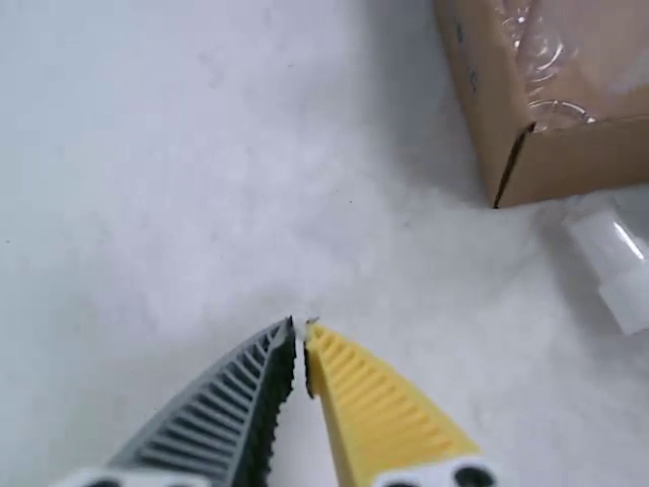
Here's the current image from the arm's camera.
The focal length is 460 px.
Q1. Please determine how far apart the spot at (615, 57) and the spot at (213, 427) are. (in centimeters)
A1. ~19.9cm

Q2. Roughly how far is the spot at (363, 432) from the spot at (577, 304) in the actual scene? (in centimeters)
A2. ~10.2cm

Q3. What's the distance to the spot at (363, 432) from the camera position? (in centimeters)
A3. ~9.1cm

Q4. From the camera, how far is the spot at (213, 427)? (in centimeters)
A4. ~9.0cm

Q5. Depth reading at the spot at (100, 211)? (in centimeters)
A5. ~19.4cm

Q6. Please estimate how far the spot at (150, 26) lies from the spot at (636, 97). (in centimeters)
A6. ~21.7cm

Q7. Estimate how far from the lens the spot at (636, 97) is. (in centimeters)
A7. ~17.5cm

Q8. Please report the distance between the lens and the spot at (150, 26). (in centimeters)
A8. ~22.5cm

